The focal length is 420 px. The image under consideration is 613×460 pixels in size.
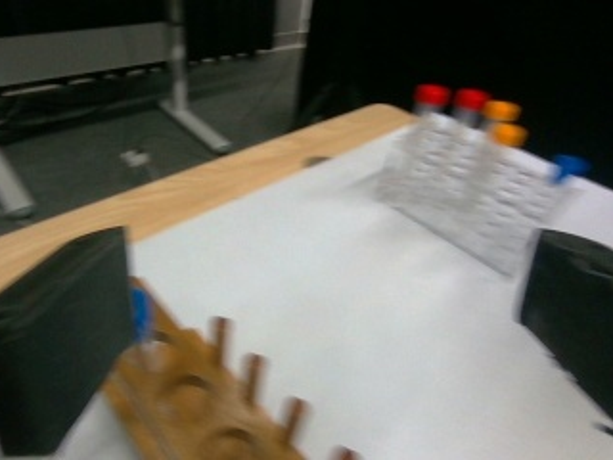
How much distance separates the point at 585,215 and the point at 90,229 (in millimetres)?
537

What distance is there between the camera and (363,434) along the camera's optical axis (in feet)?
0.847

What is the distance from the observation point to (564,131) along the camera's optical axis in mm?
912

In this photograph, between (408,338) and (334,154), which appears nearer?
(408,338)

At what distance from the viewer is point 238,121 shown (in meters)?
1.881

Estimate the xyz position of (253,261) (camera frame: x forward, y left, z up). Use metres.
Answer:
(0.357, 0.046, -0.027)

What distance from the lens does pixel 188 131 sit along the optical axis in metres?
1.732

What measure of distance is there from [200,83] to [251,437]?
2.229 m

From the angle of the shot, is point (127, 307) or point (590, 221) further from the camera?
point (590, 221)

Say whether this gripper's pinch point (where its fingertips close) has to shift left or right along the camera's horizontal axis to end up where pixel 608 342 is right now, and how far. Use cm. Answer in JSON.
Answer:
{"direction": "right", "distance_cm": 4.5}

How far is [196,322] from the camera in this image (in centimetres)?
30.1

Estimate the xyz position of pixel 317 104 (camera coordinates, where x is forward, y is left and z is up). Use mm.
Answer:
(1589, -39, 478)

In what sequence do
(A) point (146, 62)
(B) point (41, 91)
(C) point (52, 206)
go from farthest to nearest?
(B) point (41, 91) → (A) point (146, 62) → (C) point (52, 206)

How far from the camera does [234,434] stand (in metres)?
0.164

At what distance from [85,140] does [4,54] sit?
0.378 m

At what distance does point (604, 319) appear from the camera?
0.232 ft

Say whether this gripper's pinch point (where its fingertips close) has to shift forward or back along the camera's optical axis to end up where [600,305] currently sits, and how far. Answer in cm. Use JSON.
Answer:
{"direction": "back", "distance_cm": 4.2}

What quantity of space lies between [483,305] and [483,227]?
0.243 ft

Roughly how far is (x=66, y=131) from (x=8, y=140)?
7.96 inches

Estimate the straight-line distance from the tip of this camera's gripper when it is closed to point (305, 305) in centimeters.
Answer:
22.1

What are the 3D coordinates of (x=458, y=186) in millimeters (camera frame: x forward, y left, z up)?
(390, -140, 40)

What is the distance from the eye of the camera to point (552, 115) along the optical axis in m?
0.926

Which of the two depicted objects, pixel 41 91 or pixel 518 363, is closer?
pixel 518 363

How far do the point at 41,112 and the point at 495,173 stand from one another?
188.6cm

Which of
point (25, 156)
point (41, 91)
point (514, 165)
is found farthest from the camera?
point (41, 91)

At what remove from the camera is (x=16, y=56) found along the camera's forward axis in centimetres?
132.0

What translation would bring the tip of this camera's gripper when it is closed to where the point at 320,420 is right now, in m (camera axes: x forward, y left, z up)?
(0.146, -0.004, -0.112)
